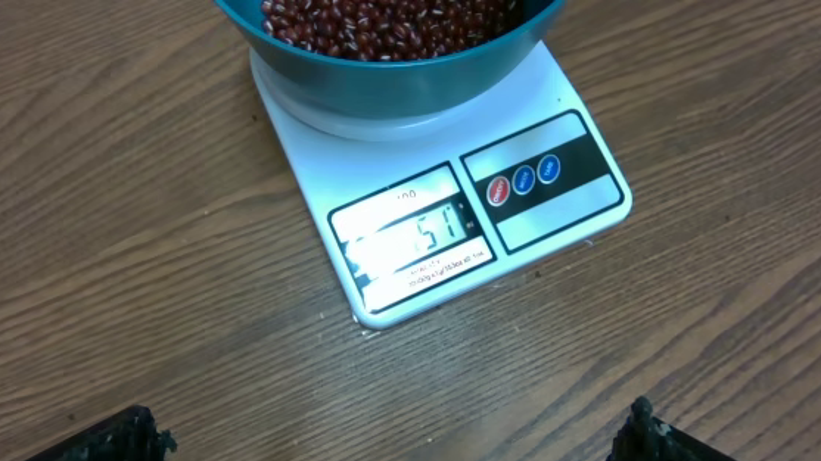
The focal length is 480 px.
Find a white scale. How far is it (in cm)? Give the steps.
Position in the image: (457, 192)
Endpoints: (304, 197), (568, 82)
Size in pixels = √((568 - 304)² + (197 - 82)²) = 288 px
Actual size ≈ 15.0 cm
Distance = focal length · actual size / size in pixels = 480 · 15.0 / 288 = 25.0 cm
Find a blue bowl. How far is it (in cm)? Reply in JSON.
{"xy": [417, 87], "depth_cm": 18.0}
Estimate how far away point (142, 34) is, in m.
0.296
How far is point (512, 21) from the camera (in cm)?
22.2
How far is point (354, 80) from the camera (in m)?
0.174
